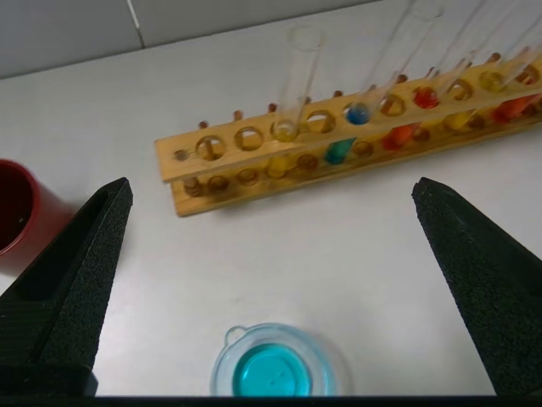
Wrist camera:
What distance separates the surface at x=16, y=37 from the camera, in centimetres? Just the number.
36.4
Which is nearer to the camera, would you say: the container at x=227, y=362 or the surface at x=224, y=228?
container at x=227, y=362
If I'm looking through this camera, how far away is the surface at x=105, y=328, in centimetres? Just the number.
30.8
